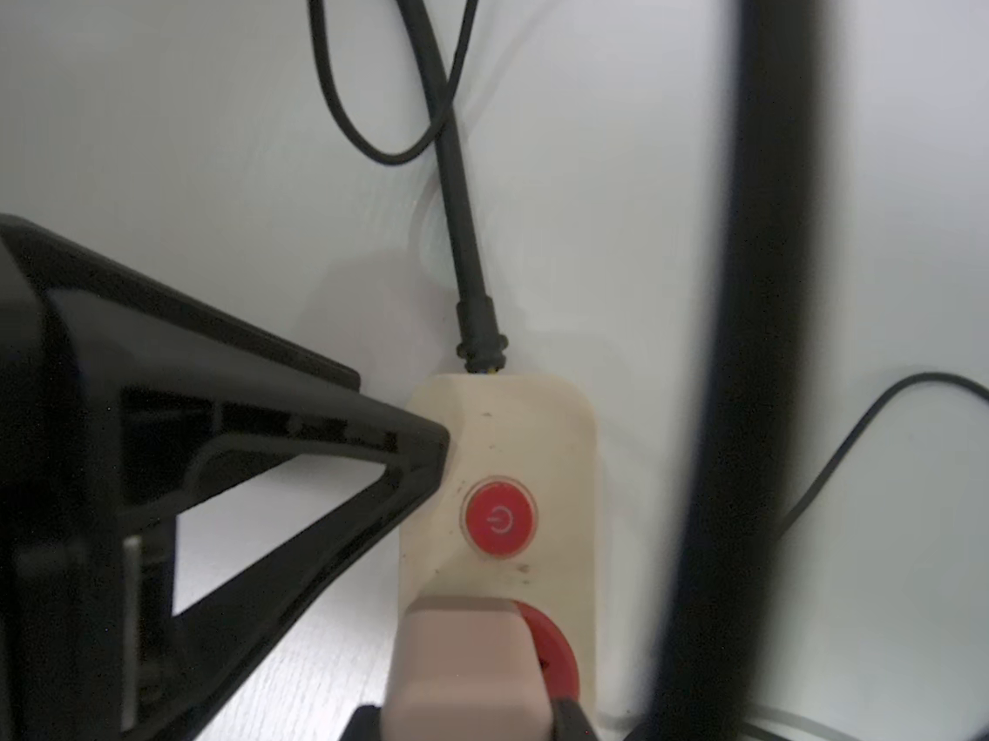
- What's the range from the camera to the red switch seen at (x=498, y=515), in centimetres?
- Around 13.5 centimetres.
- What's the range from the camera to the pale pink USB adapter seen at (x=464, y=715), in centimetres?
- Around 7.9 centimetres.
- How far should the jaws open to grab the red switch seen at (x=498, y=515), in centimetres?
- 1.7 centimetres or so.
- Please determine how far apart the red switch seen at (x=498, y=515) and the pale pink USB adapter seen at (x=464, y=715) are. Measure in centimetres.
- Estimated: 5.9 centimetres.
